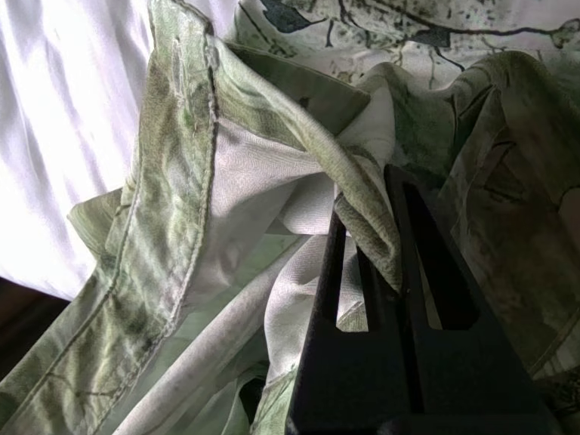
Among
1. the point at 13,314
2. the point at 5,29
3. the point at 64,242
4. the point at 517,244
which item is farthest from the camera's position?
the point at 13,314

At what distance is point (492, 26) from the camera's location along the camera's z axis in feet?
0.544

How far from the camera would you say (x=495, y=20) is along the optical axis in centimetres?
16.5

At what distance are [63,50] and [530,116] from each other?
0.867 ft

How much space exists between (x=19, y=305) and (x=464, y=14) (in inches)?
58.29

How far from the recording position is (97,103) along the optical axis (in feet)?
1.000

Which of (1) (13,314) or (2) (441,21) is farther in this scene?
(1) (13,314)

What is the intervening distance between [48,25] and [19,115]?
9.0cm

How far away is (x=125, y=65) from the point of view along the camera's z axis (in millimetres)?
277

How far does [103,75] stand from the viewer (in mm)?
290

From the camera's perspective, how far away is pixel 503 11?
164 mm

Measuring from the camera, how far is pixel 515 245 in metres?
0.166

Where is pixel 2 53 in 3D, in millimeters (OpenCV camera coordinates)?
(-182, -105, 323)

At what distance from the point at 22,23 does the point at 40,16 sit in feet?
0.060

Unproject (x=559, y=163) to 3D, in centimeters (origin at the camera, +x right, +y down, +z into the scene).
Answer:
(9.0, -1.8, 15.4)

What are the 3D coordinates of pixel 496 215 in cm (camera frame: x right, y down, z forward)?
(7.2, -0.1, 16.3)

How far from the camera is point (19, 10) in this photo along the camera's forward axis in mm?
293

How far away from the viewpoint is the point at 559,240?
6.43 inches

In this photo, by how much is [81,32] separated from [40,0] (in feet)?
0.096

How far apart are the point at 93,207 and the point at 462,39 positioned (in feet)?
0.876

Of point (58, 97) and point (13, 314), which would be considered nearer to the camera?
point (58, 97)

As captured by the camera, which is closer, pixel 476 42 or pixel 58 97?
pixel 476 42

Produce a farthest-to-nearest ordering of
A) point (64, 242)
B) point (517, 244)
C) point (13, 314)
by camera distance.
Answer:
point (13, 314) > point (64, 242) > point (517, 244)
